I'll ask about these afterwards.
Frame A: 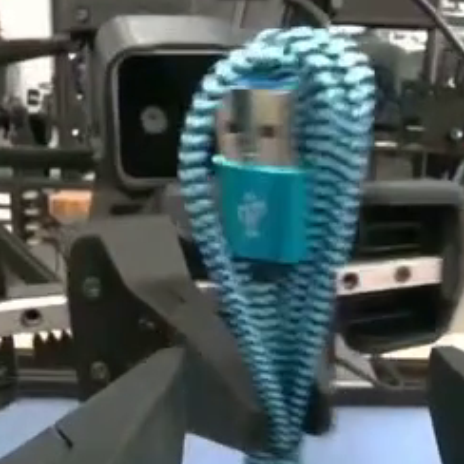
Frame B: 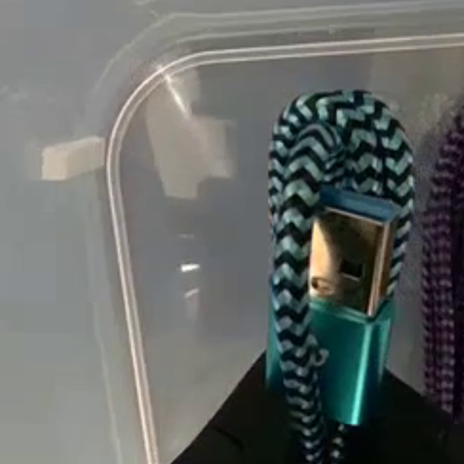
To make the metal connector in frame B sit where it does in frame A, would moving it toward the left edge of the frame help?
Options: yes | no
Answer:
yes
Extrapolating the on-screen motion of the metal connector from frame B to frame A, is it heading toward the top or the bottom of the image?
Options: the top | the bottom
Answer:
the top
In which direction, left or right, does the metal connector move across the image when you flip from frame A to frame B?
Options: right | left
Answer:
right
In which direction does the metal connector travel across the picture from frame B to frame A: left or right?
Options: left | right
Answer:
left
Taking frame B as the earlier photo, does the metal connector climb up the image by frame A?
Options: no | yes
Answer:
yes
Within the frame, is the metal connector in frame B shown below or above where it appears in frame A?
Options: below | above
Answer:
below
